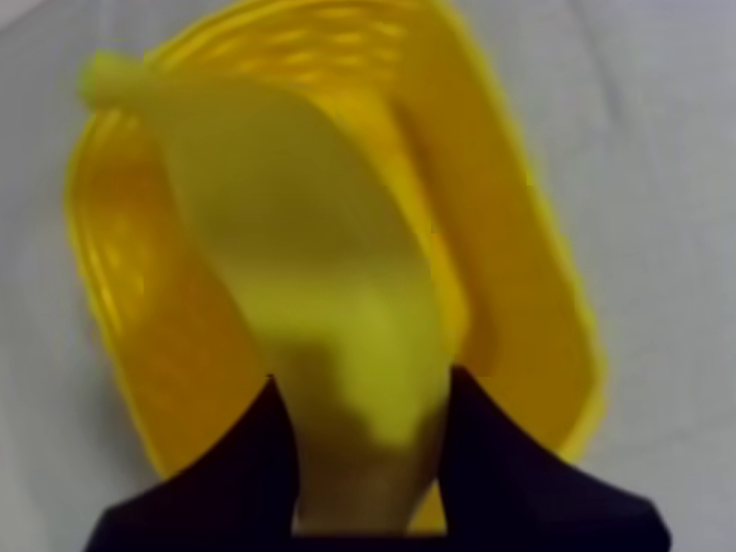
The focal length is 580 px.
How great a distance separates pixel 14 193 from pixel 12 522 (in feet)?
0.868

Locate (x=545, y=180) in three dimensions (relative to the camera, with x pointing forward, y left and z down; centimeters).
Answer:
(31.2, -10.0, -5.4)

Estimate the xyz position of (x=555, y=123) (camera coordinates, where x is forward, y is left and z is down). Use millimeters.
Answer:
(309, -107, -87)

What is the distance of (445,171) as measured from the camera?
30.5cm

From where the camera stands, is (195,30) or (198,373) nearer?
(195,30)

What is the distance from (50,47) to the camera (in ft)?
1.171

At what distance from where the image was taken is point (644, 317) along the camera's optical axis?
0.306 m

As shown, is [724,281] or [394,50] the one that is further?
[724,281]

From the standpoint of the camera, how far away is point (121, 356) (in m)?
0.242

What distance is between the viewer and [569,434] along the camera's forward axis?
0.203 meters

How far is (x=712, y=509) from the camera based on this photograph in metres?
0.301

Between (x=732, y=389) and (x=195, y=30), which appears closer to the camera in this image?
(x=195, y=30)

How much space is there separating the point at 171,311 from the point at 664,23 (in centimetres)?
32.8

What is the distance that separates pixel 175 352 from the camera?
0.902 feet

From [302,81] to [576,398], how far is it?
8.27 inches

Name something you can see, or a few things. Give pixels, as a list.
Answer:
- banana (289, 249)
- yellow basket (531, 293)

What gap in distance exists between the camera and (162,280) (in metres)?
0.288

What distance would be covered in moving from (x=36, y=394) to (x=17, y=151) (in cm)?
18.3
